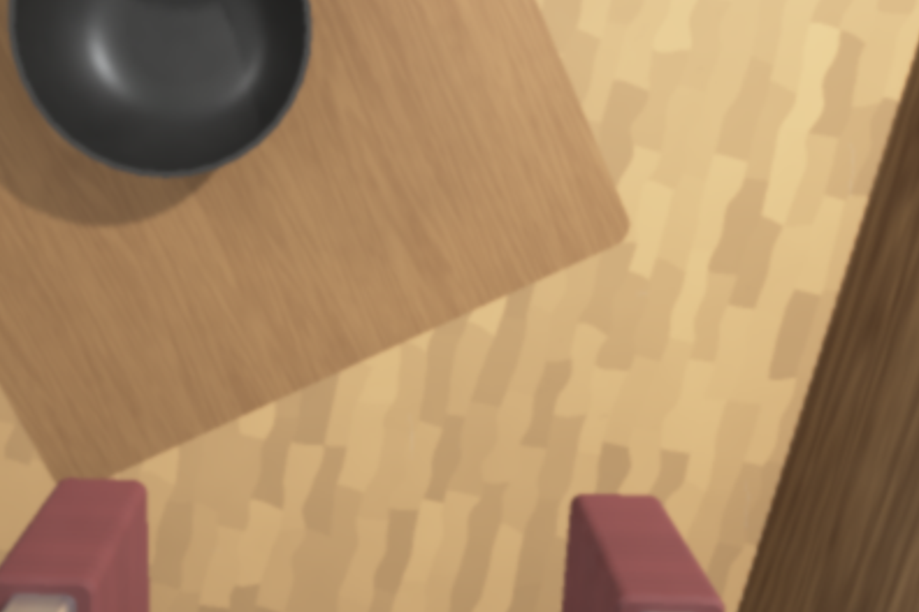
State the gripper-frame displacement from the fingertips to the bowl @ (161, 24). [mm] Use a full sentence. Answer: To bring the fingertips to the bowl @ (161, 24), the gripper must move 107 mm left, 70 mm up and 359 mm forward.
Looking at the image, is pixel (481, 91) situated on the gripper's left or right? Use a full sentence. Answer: Relative to the end effector, pixel (481, 91) falls on the right.
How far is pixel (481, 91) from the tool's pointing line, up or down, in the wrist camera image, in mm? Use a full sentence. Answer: For the arm to point straight at pixel (481, 91), its up/down shift in the gripper's own frame is 36 mm up.
